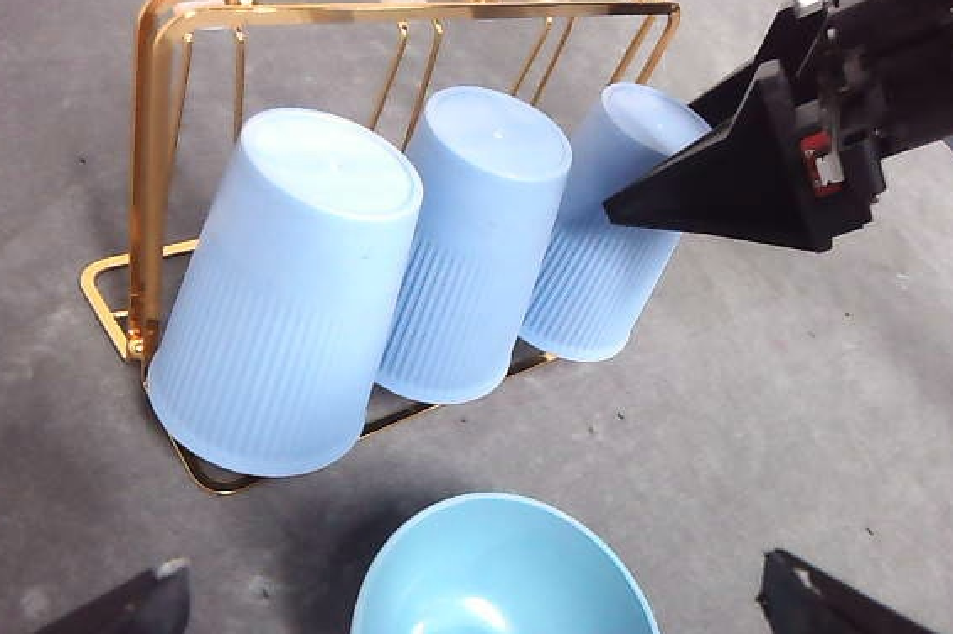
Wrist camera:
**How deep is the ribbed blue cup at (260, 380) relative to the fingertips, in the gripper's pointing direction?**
Looks like 13.3 cm.

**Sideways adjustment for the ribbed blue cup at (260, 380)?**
Approximately 7.3 cm to the left.

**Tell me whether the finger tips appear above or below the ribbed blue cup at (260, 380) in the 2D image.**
The finger tips appear below the ribbed blue cup at (260, 380) in the 2D image.

